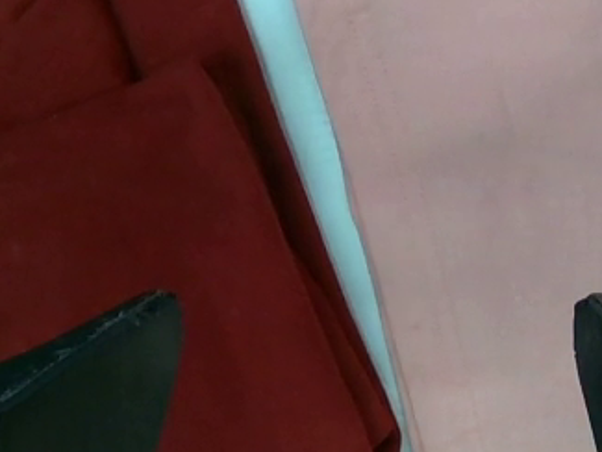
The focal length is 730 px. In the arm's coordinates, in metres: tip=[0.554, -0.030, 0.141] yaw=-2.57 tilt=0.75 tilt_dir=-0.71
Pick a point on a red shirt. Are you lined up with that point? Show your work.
Red shirt: at (47, 189)
Spot straight below the gripper: (473, 206)
Gap right in the picture ≈ -0.149 m
Gap up in the picture ≈ 0.008 m
Picture right, in the arm's axes = (cos(yaw), sin(yaw)) = (cos(-2.57), sin(-2.57)) = (-0.841, -0.541)
Picture up, in the arm's axes = (-sin(yaw), cos(yaw)) = (0.541, -0.841)
Move = gap right × picture right + gap up × picture up = -0.149 × (-0.841, -0.541) + 0.008 × (0.541, -0.841) = (0.130, 0.074) m
Target = tip + move = (0.554, -0.030) + (0.130, 0.074) = (0.684, 0.044) m
Distance to move = √(0.130² + 0.074²) = 0.150 m
Lined up (within 0.02 m)? 0.150 ≥ 0.02, so no
